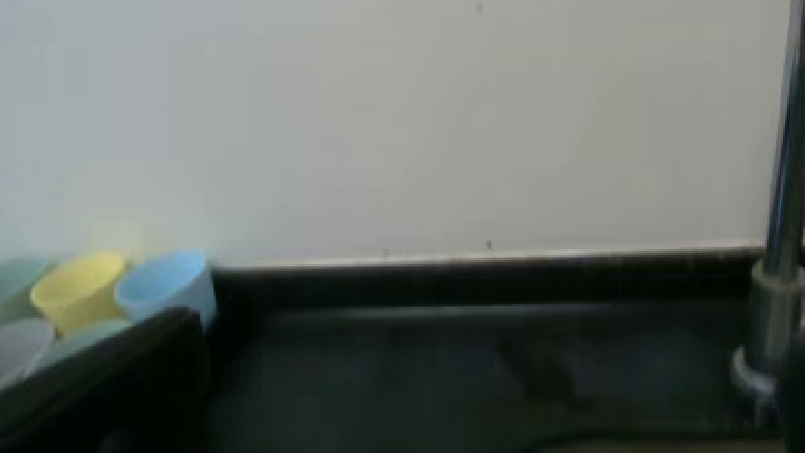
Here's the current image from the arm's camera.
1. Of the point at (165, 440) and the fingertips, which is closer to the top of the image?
The fingertips are nearer the top of the image than the point at (165, 440).
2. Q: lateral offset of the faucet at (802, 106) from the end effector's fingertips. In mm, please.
Close to 185 mm to the right.
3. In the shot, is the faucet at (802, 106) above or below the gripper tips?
In the shot, the faucet at (802, 106) is above the gripper tips.
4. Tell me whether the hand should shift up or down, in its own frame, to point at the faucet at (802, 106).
It's down in the gripper's frame.
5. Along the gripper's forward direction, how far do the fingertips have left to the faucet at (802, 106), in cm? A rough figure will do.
27 cm.
